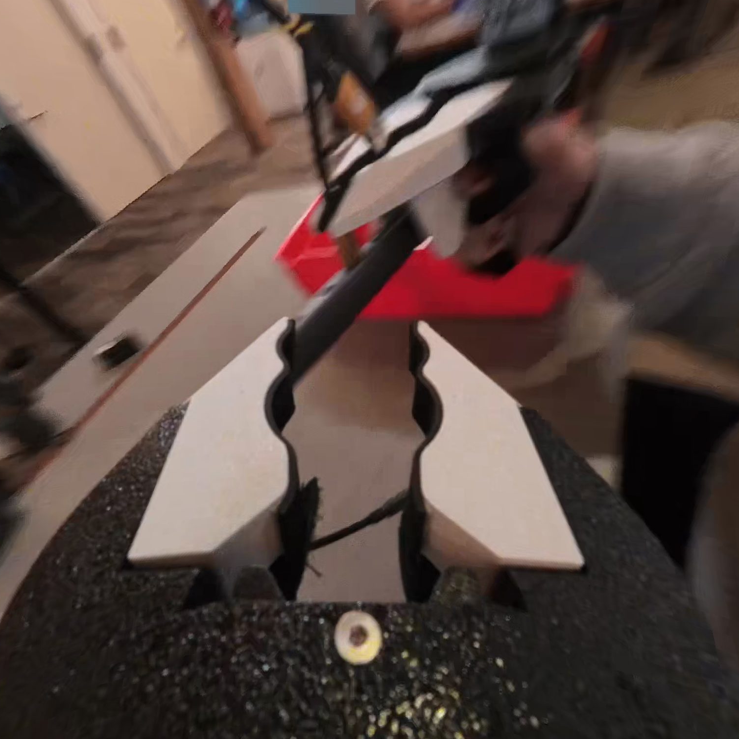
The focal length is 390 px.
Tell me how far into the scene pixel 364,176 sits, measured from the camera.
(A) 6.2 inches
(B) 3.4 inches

A

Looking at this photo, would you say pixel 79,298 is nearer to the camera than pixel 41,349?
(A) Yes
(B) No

B

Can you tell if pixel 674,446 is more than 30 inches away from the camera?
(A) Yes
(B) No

B

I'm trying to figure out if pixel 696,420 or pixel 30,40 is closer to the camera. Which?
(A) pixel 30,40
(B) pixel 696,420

B

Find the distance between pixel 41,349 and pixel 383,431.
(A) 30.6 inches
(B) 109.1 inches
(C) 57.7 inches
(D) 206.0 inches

B

